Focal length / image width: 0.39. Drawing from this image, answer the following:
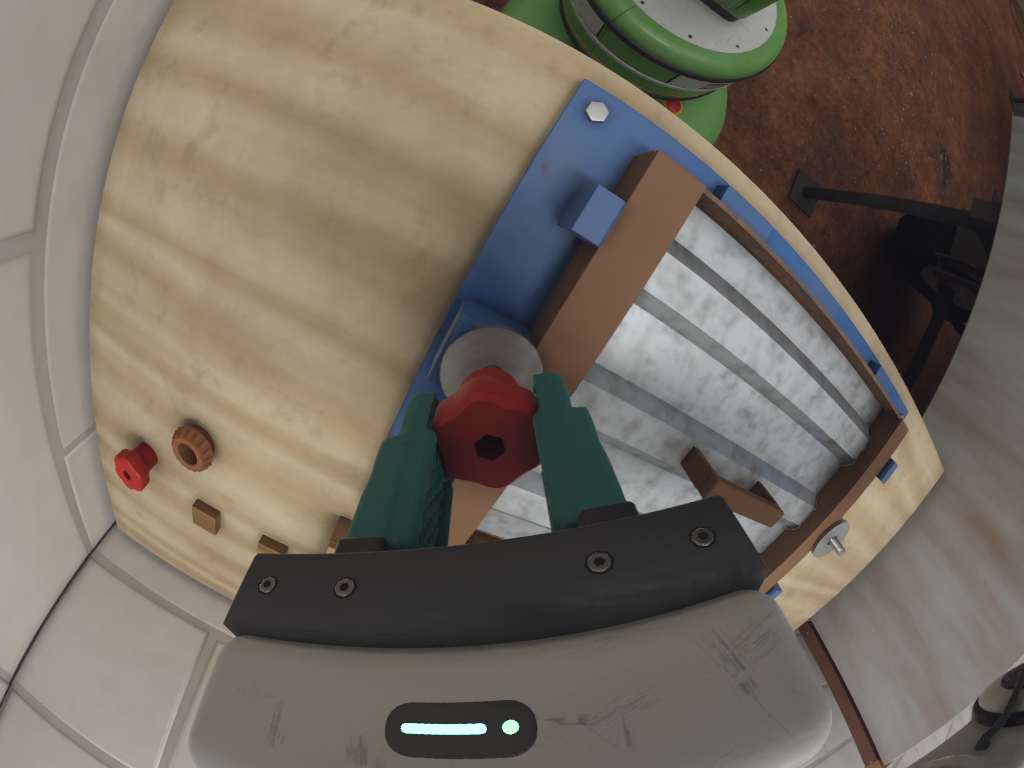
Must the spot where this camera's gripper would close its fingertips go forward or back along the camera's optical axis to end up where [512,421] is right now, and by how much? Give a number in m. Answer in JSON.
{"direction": "back", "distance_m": 0.027}

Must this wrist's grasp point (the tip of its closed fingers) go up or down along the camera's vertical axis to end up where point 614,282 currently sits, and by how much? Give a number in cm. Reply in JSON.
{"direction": "up", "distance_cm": 6.0}

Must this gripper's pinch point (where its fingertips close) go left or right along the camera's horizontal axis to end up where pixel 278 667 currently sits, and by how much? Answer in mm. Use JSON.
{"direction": "left", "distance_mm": 27}

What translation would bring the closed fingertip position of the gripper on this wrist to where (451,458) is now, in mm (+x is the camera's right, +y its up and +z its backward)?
(-12, -14, 21)

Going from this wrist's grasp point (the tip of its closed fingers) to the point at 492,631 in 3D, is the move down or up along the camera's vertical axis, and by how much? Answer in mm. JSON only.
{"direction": "down", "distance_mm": 23}

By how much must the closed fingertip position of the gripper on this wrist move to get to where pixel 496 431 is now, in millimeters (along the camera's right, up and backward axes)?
(3, -4, 25)

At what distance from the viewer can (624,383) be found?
232 millimetres

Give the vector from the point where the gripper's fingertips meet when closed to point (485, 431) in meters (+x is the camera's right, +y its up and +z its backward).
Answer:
(0.000, -0.004, 0.026)

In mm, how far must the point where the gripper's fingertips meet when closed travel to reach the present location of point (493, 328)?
46

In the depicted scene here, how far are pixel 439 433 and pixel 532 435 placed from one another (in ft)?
0.100

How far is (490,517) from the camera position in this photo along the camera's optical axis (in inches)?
10.93

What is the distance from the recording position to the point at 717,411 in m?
0.248

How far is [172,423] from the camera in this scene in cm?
24.5

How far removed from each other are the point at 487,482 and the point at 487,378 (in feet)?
0.121

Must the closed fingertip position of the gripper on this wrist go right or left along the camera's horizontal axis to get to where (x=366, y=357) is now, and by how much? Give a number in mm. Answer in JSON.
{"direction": "left", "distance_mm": 81}

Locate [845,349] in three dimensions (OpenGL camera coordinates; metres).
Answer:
(0.245, 0.025, -0.218)

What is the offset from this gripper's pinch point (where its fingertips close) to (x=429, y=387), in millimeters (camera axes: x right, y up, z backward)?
(-41, 10, -81)

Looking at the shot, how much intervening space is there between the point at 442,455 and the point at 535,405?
0.036 m

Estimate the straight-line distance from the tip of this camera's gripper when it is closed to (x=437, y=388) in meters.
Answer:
0.090

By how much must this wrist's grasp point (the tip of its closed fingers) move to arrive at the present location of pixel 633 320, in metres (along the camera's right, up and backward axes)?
(0.078, 0.048, -0.065)
